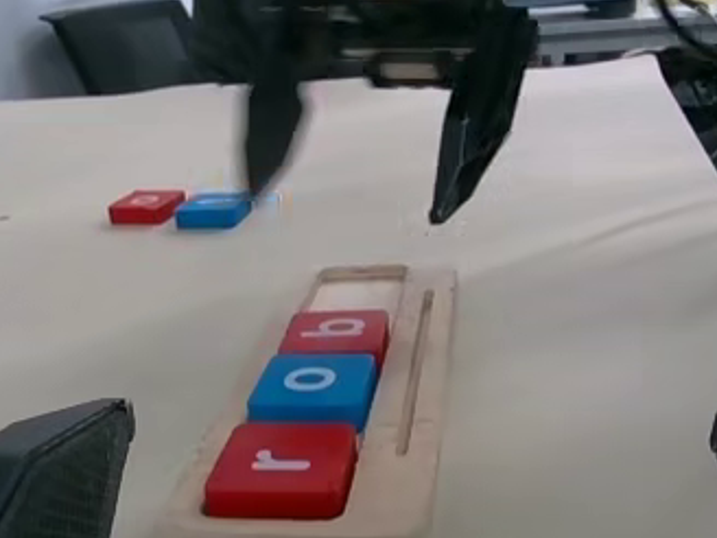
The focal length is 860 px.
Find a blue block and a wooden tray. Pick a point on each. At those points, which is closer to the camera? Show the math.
Blue block: at (302, 388), depth ≈ 22.1 cm
Wooden tray: at (385, 523), depth ≈ 17.7 cm
Compare the depths: 17.7 < 22.1
Closer: wooden tray
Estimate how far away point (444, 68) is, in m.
0.28
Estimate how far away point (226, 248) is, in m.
0.36
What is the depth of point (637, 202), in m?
0.37
